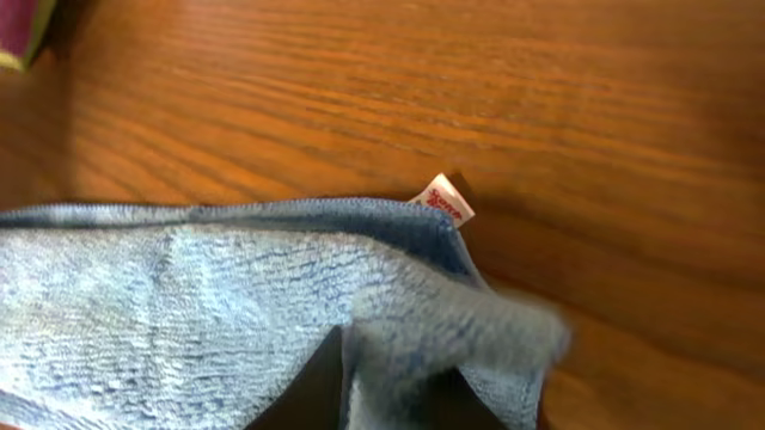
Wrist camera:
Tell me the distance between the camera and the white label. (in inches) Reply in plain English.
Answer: In camera coordinates, the white label has a depth of 6.1 inches.
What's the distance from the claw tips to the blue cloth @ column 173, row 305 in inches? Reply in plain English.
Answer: Measured at the fingertips, my distance to the blue cloth is 4.6 inches.
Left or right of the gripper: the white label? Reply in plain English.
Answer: To center on the white label, the arm must translate right.
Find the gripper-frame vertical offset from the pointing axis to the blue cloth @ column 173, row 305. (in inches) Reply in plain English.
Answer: In the tool frame, the vertical correction needed to align with the blue cloth @ column 173, row 305 is 1.4 inches down.
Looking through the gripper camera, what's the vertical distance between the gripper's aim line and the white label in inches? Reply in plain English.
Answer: In the wrist view, the vertical jog that puts the tool tip in line with the white label is 0.5 inches up.
